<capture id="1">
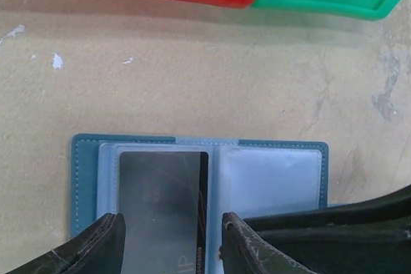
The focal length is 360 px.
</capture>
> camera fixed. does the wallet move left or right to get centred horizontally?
right
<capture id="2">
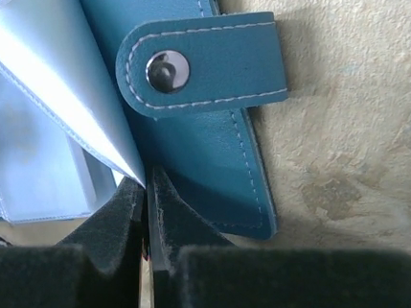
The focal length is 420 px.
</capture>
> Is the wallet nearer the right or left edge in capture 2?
left
